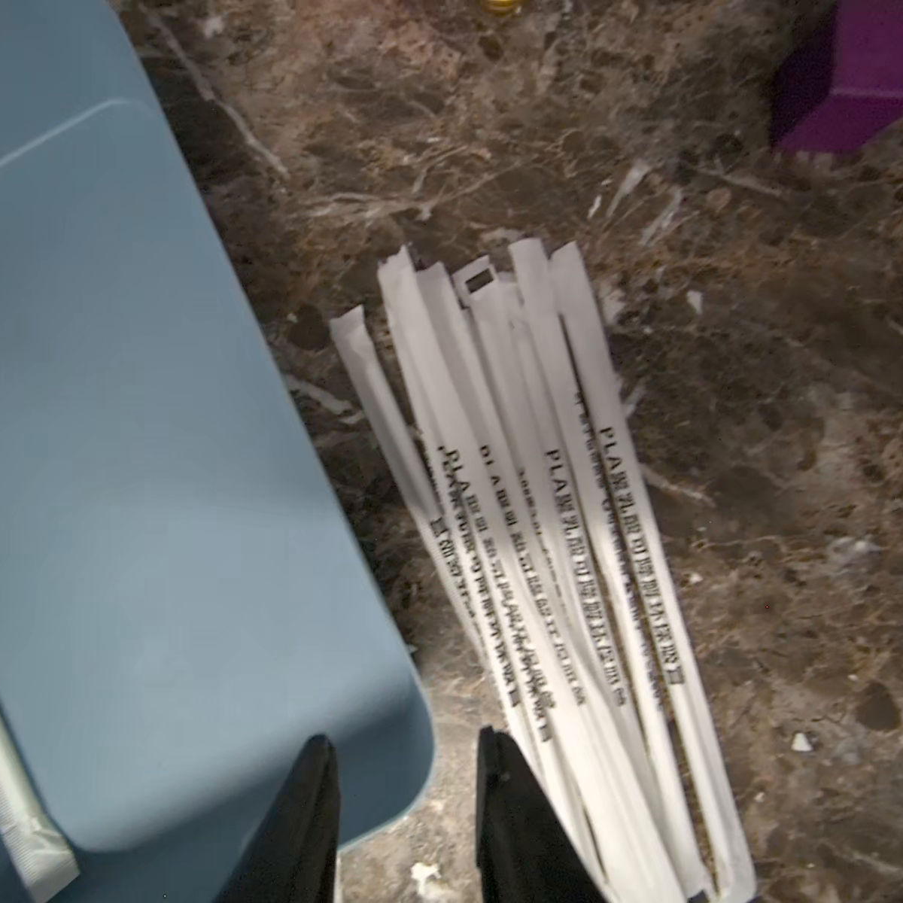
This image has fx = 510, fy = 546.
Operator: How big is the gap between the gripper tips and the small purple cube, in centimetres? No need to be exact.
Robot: roughly 22cm
